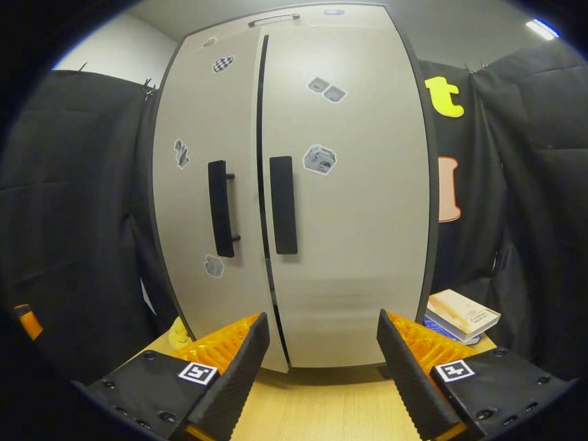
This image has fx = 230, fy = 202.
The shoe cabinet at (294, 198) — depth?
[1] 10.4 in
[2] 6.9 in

1

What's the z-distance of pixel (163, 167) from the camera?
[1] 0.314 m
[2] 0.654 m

1

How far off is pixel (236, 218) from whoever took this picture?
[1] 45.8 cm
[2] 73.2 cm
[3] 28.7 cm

3

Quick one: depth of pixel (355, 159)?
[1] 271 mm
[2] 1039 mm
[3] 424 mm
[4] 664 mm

1

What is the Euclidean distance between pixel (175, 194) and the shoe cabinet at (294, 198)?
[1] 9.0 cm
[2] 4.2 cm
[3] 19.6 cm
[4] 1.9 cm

3

